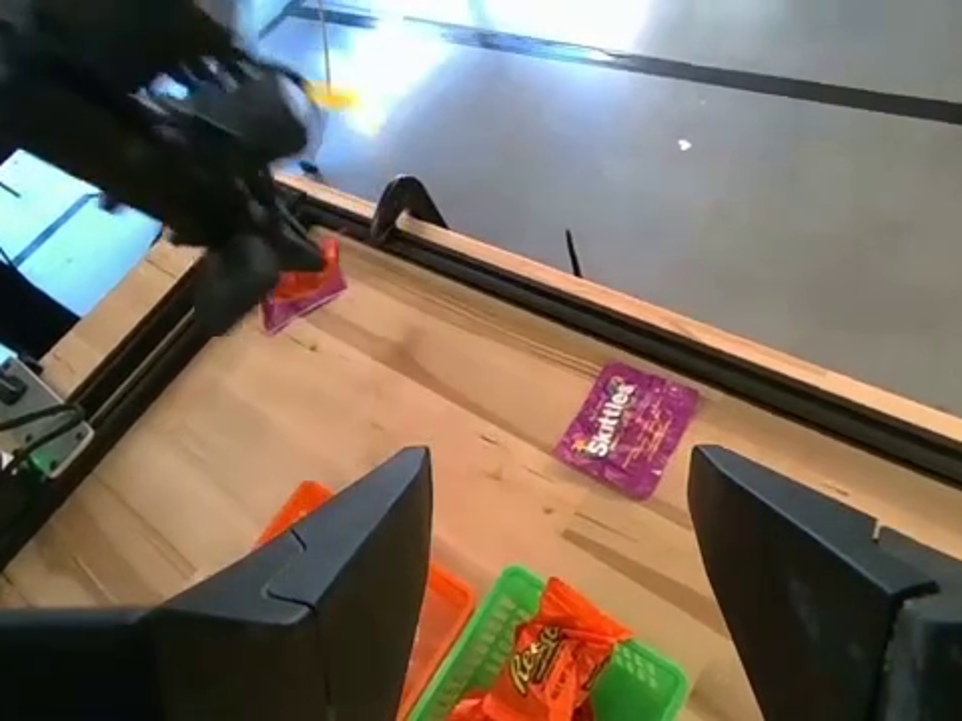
Operator: If this photo were flipped top-to-bottom, on which side of centre would the green bucket at 640,691 be: right or left?
Robot: Right.
Operator: Counting everything to the gripper's left as seen by the camera, is the purple candy packet at 622,437 one of the things counted?
Robot: No.
